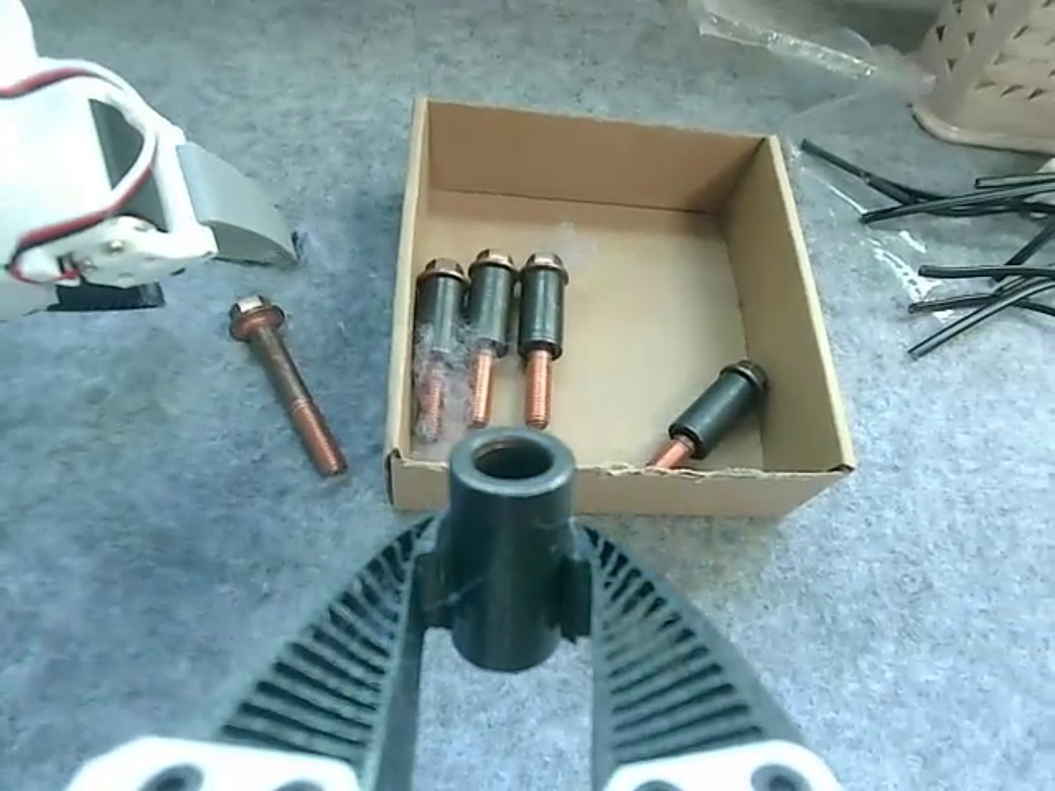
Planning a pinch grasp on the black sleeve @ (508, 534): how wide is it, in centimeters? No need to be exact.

2 centimeters

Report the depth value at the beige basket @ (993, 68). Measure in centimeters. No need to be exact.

37 centimeters

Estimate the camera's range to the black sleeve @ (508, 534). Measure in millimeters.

108 millimeters

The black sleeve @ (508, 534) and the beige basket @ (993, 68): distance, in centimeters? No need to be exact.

40 centimeters

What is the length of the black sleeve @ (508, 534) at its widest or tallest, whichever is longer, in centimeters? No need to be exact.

4 centimeters

